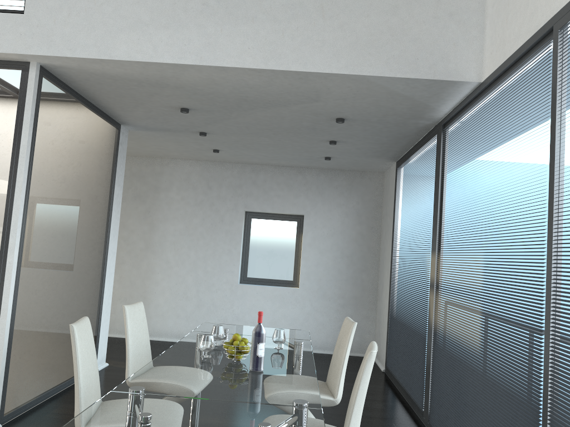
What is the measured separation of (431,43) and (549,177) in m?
1.52

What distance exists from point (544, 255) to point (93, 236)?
13.5 ft

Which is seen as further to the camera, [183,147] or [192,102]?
[183,147]

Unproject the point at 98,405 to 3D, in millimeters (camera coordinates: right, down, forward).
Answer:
(-746, 771, 1978)

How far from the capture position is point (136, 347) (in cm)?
343

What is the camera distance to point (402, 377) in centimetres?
529

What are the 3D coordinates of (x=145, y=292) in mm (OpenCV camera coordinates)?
(-2071, 1173, 7302)

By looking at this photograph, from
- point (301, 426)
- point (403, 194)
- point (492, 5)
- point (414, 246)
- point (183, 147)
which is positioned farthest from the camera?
point (183, 147)

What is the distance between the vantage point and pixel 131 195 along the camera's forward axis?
7426 millimetres

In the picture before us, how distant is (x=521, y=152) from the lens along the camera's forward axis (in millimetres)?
2835

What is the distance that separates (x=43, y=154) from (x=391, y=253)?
4.22 metres

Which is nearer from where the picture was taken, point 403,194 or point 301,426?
point 301,426

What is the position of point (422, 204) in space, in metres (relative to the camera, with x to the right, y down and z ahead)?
(1.39, -0.09, 5.00)

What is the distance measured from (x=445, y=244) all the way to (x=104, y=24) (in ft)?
10.2

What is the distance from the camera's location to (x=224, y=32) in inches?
140

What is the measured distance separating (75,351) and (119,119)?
132 inches

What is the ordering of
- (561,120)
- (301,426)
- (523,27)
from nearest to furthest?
1. (301,426)
2. (561,120)
3. (523,27)

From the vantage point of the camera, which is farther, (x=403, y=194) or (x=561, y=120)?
(x=403, y=194)

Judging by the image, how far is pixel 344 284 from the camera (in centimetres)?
724

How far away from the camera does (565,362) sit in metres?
2.19

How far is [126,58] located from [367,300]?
4962 millimetres

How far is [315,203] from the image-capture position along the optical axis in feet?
24.1

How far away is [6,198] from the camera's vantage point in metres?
3.64
